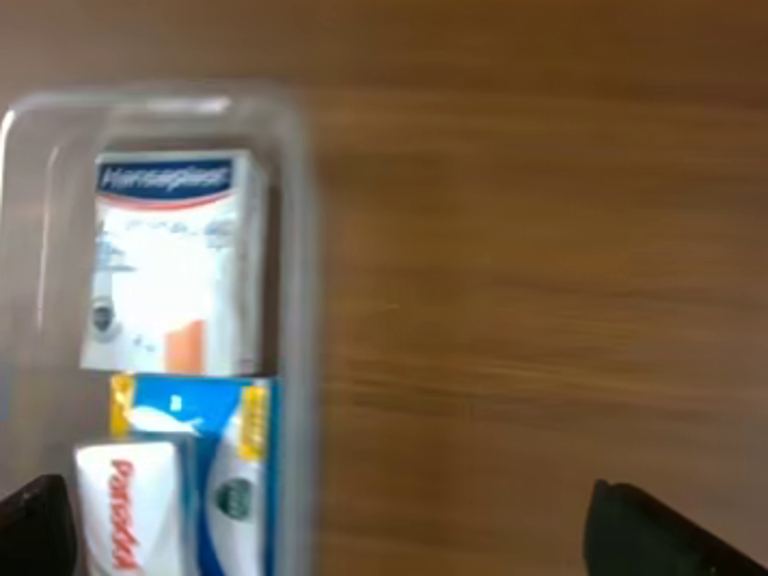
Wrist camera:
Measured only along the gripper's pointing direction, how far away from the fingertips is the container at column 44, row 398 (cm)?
23.7 centimetres
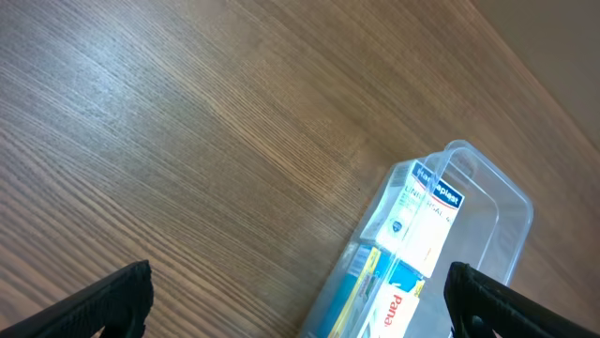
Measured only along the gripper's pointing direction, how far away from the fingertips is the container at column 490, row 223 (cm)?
21.5 centimetres
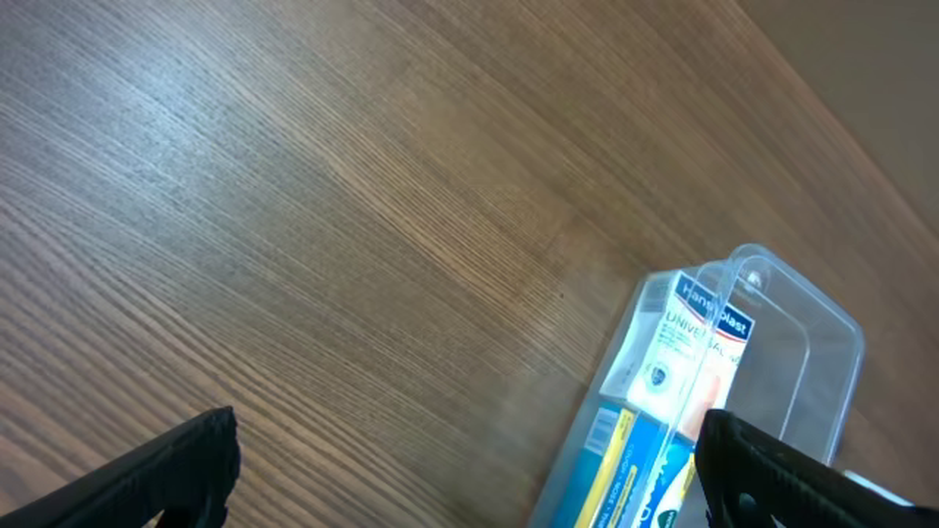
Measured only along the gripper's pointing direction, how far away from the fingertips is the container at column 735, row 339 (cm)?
22.4 centimetres
